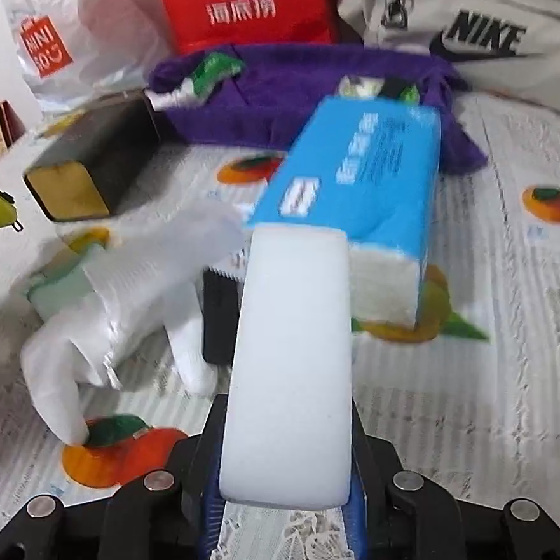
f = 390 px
What does the white foam block @ (291, 386) measure across?

About 2.8 centimetres.

Distance from camera: which is greater, the blue tissue pack @ (358, 171) or the white foam block @ (291, 386)?

The blue tissue pack.

